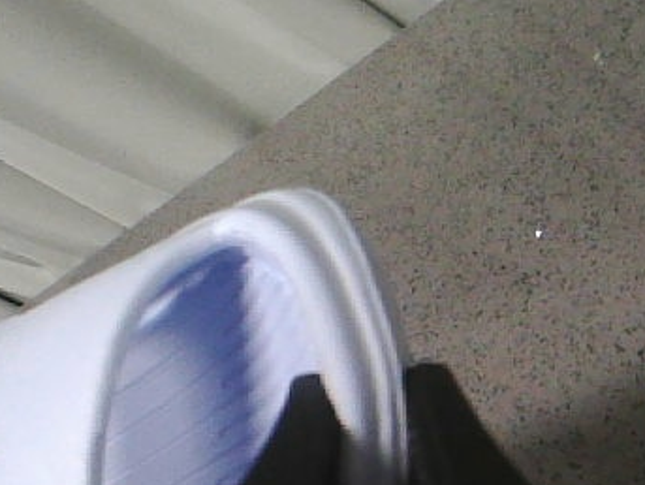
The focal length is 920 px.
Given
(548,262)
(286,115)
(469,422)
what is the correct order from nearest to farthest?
(469,422)
(548,262)
(286,115)

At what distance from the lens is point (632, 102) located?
42.6 cm

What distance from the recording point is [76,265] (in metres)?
0.939

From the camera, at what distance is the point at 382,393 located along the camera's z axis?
0.343 ft

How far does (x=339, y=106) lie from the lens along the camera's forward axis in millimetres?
658

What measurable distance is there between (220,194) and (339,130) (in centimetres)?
15.1

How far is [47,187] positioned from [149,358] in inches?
28.44

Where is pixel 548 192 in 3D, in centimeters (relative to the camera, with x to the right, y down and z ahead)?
(11.1, -2.4, 44.5)

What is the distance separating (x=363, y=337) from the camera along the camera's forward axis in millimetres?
113

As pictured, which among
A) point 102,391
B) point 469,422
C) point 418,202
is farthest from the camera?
point 418,202

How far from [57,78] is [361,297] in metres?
0.643

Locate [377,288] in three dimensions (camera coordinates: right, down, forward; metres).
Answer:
(0.007, 0.006, 0.121)

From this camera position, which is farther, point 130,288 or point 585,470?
point 585,470

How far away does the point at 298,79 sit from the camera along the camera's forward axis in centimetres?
70.4

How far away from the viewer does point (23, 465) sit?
150 mm

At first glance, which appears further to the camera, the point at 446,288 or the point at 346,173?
the point at 346,173

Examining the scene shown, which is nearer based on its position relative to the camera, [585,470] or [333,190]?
[585,470]

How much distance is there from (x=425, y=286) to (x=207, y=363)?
1.099 ft

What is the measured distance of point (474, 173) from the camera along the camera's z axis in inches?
19.61

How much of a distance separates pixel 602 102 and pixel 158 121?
409mm

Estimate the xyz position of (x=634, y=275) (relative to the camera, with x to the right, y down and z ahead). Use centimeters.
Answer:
(13.1, 1.4, 38.1)

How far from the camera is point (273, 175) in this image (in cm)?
69.2

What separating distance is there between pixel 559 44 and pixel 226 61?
0.988 feet
